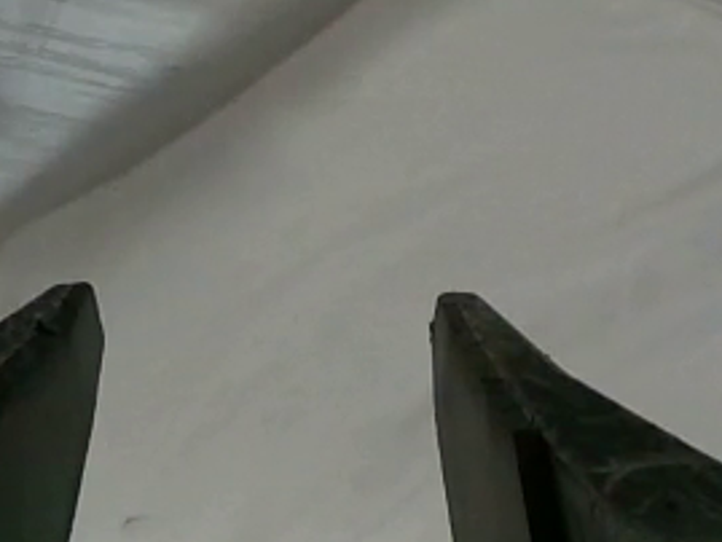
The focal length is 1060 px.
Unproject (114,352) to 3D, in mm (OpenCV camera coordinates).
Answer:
(-49, 16, 206)

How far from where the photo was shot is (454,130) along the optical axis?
21.5 cm

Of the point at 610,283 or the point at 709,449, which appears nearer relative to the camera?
the point at 610,283

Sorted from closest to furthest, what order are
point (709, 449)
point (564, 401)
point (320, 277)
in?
point (564, 401), point (320, 277), point (709, 449)

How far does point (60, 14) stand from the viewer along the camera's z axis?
0.159 m

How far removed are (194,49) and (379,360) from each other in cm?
9.8

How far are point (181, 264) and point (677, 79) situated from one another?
4.74 inches

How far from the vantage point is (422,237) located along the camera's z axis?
0.752 ft

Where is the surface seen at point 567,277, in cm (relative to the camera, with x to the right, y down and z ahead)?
(5.0, 0.1, 26.3)

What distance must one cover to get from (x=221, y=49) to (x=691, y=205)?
0.143 m

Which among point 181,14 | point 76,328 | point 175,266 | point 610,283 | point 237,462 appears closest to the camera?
point 76,328

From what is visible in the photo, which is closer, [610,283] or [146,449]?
[146,449]

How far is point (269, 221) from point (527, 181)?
0.063m

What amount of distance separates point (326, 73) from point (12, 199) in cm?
6.0

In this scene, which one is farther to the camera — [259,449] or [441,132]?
[259,449]

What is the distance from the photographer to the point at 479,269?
245 millimetres

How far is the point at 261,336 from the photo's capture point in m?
0.224

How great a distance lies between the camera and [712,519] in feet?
0.239

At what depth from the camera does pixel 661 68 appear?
0.234 m

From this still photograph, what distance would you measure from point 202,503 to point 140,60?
11.7cm

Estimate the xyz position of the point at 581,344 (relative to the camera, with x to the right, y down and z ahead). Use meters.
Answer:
(0.058, 0.019, 0.284)

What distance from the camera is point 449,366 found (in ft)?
0.426

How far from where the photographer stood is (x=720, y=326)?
1.031 feet
